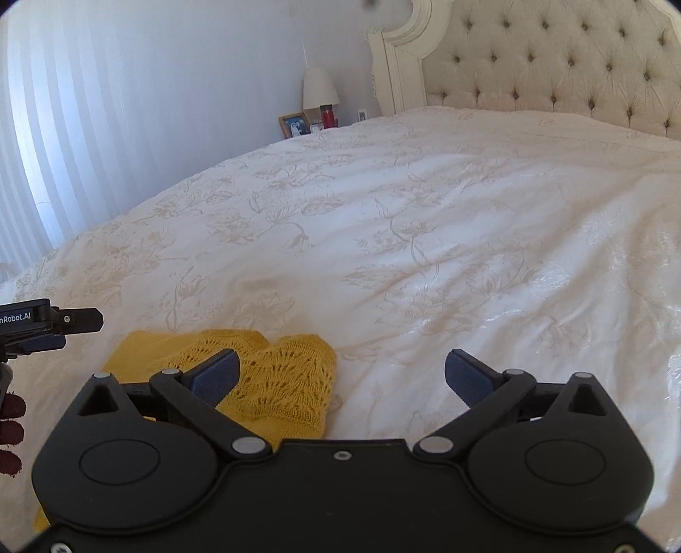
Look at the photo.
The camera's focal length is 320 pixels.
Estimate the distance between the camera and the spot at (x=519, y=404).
roughly 71 millimetres
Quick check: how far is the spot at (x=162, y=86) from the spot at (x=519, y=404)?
roughly 1630 millimetres
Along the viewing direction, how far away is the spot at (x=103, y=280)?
roughly 417 millimetres
